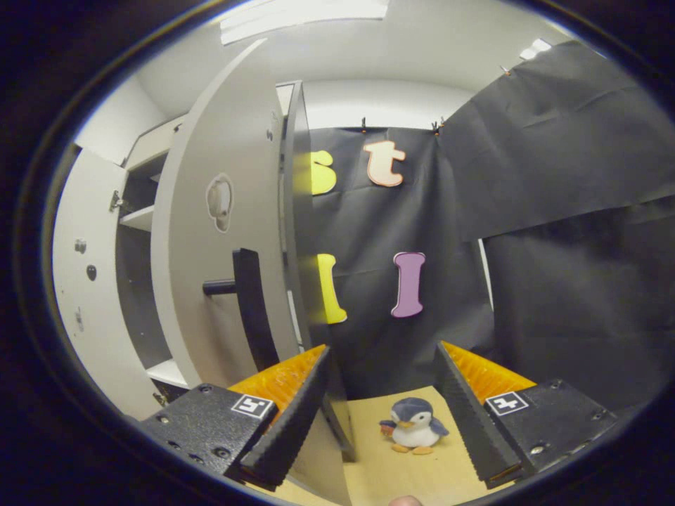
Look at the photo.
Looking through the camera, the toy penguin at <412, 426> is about 39.1 cm away.
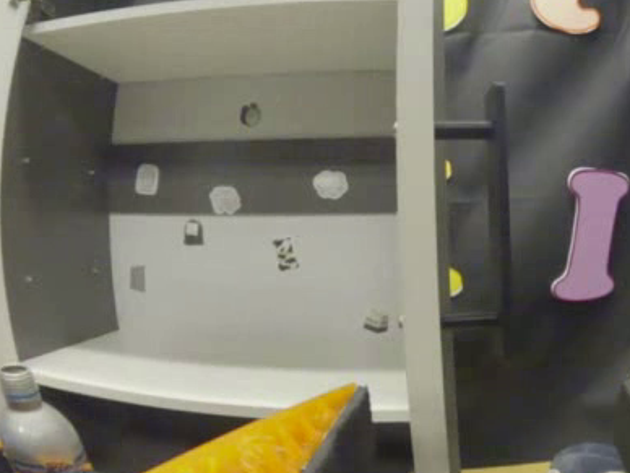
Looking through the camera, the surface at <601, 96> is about 95.7 cm away.
